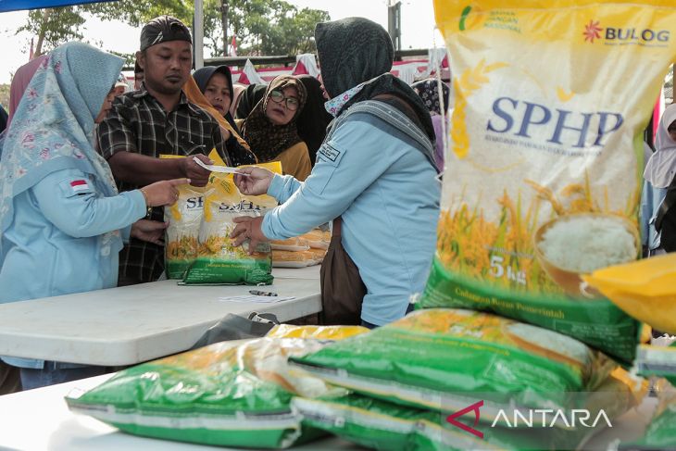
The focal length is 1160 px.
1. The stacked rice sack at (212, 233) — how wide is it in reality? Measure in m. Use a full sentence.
For the stacked rice sack at (212, 233), the width is 0.31 meters.
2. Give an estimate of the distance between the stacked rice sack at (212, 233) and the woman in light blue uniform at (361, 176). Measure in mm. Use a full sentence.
Measured in 3D, the distance from the stacked rice sack at (212, 233) to the woman in light blue uniform at (361, 176) is 637 millimeters.
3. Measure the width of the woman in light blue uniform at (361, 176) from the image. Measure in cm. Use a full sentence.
The estimated width of the woman in light blue uniform at (361, 176) is 54 centimeters.
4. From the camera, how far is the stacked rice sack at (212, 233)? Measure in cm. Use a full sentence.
From the lens, the stacked rice sack at (212, 233) is about 349 centimeters away.
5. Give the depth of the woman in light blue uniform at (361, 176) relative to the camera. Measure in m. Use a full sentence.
Relative to the camera, the woman in light blue uniform at (361, 176) sits at a depth of 3.06 meters.
